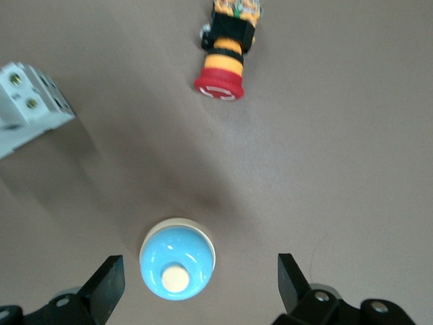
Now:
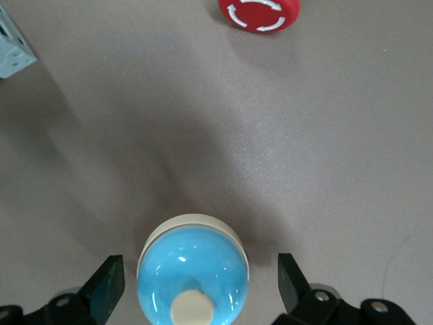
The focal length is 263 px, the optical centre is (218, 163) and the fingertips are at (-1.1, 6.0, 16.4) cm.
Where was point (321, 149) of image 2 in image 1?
[266, 173]
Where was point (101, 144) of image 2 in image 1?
[117, 172]
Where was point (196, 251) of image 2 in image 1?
[179, 243]
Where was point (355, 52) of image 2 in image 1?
[287, 109]
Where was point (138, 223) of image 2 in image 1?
[140, 225]
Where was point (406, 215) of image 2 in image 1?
[325, 219]
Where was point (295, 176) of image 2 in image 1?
[249, 191]
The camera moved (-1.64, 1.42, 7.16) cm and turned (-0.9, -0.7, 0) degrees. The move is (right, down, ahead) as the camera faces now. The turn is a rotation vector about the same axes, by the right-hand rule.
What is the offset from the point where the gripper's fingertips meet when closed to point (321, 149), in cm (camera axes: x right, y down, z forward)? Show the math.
Same point in image 1: (266, 173)
Lens distortion: small
With the camera's turn undone = (266, 173) rotated by (0.9, 0.7, 0) degrees = (269, 169)
Shift in x = 269 − 321 = -52 px
Pixels from centre = 269 − 218 = 51 px
Depth = (focal length × move right − pixels from centre × move ahead) ÷ shift = (263 × (-1.64) − 51 × 7.16) ÷ (-52) = (-431.32 − 365.16) ÷ (-52) = -796.48 ÷ (-52) = 15.3 cm
Right of the camera = (x − centre x) × depth ÷ focal length = (321 − 218) × 15.3 ÷ 263 = 6.0 cm
Down from the camera = (y − centre y) × depth ÷ focal length = (149 − 163) × 15.3 ÷ 263 = -0.8 cm
From the fingertips = (right, down, depth) − fingertips = (6.0, -0.8, 15.3) − (-1.1, 6.0, 16.4) = (7.1, -6.8, -1.1) cm
If I closed now, would that point be between the fingertips? no
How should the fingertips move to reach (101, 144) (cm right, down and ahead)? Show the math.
Same point in image 1: (117, 172)
Lens distortion: small
With the camera's turn undone = (117, 172) rotated by (0.9, 0.7, 0) degrees = (121, 168)
Shift in y = 168 − 144 = 24 px
Pixels from centre = 168 − 163 = 5 px
Depth = (focal length × move down − pixels from centre × move ahead) ÷ shift = (263 × 1.42 − 5 × 7.16) ÷ 24 = (373.46 − 35.8) ÷ 24 = 337.66 ÷ 24 = 14.1 cm
Right of the camera = (x − centre x) × depth ÷ focal length = (101 − 218) × 14.1 ÷ 263 = -6.3 cm
Down from the camera = (y − centre y) × depth ÷ focal length = (144 − 163) × 14.1 ÷ 263 = -1.0 cm
From the fingertips = (right, down, depth) − fingertips = (-6.3, -1.0, 14.1) − (-1.1, 6.0, 16.4) = (-5.2, -7.0, -2.3) cm
If I closed now, would that point be between the fingertips? no
